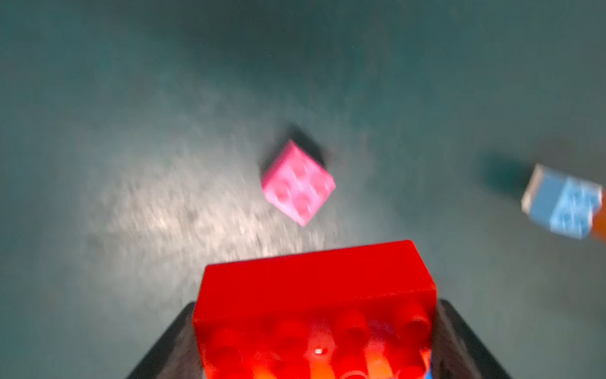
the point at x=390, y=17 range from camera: 7.4 inches
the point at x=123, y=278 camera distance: 8.4 inches
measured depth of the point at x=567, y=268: 11.4 inches
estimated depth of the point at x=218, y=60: 7.1 inches
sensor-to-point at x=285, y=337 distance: 3.5 inches
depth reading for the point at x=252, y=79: 7.3 inches
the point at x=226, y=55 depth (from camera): 7.0 inches
